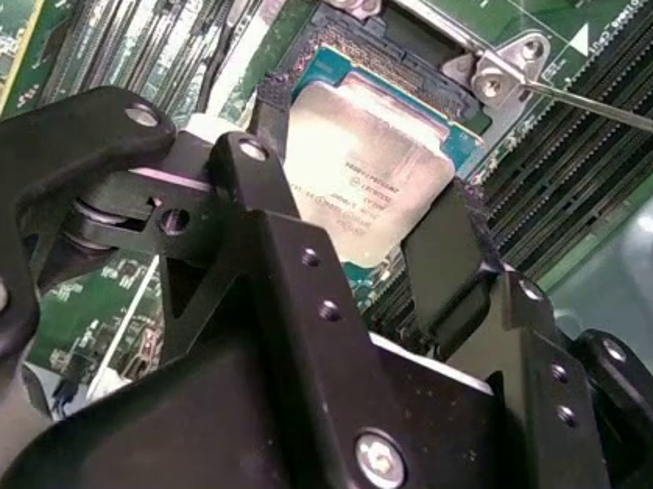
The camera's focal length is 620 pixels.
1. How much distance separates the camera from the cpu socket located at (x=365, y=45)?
Roughly 156mm.
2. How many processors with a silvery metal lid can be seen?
Just one
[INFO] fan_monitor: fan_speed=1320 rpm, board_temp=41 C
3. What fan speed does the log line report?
The log line reports a fan speed of 1320 rpm.
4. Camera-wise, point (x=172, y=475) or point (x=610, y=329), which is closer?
Point (x=172, y=475).
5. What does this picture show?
A black robotic gripper is positioned around a computer processor at its socket on a green circuit board, with long memory slots on either side.
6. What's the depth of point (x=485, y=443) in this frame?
Roughly 84mm.
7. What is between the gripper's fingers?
A computer processor
